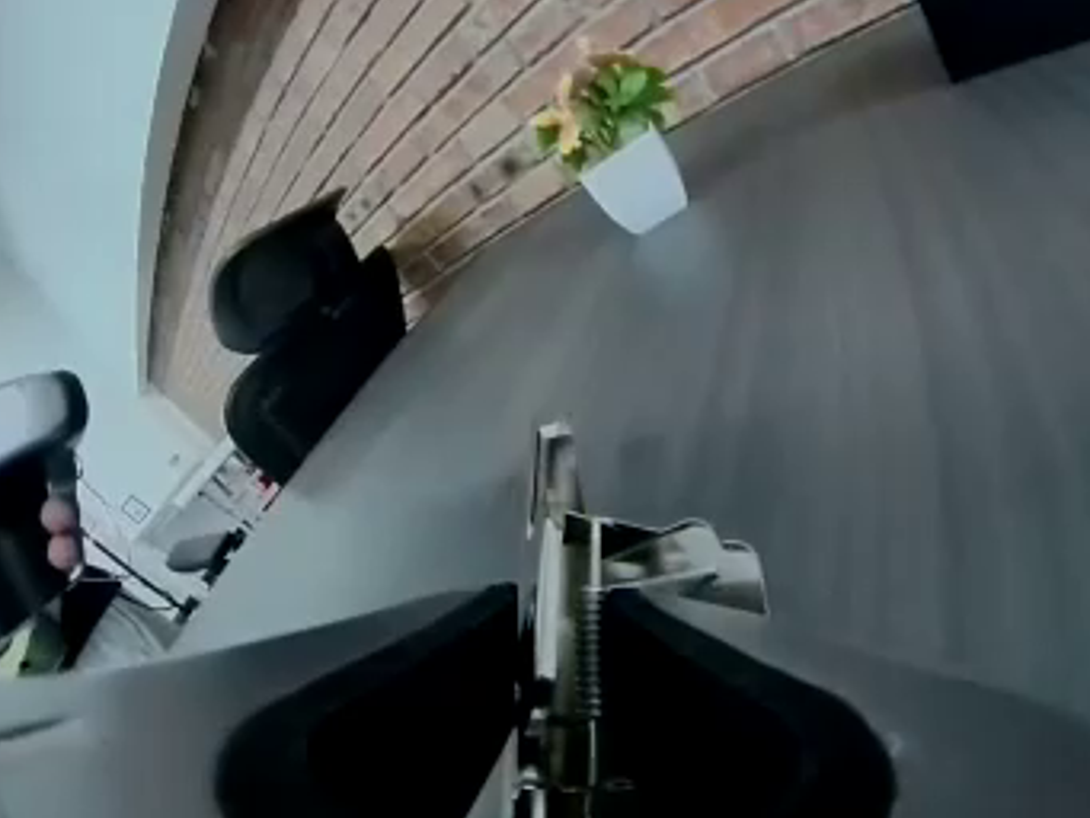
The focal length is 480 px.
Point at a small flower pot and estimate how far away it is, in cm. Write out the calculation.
Pixel: (637, 183)
Edge pixels: (606, 207), (676, 163)
Apparent size = √((676 - 606)² + (207 - 163)²) = 83 px
True size ≈ 6.3 cm
Distance from the camera = focal length × true size / apparent size = 480 × 6.3 / 83 = 36.4 cm
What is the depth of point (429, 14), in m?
0.591
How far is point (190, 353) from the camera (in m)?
2.056
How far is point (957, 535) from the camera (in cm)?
9.4
